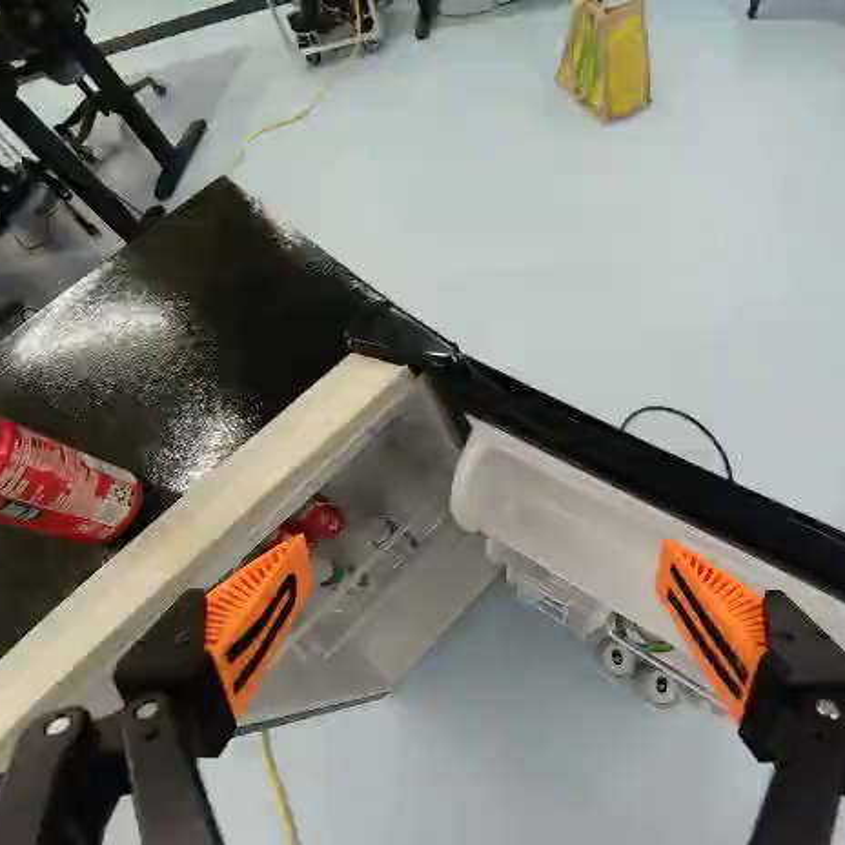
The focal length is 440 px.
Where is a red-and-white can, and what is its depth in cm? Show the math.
Position in the image: (55, 485)
Edges: (17, 528), (46, 435)
Size in the image = sqrt((46 - 17)**2 + (528 - 435)**2) = 97 px
True size ~ 6.1 cm
Distance = focal length * true size / size in the image = 440 * 6.1 / 97 = 27.7 cm
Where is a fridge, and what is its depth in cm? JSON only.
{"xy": [339, 412], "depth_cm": 33.5}
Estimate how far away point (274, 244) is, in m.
0.439
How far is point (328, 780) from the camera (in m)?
0.921
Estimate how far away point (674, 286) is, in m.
1.316
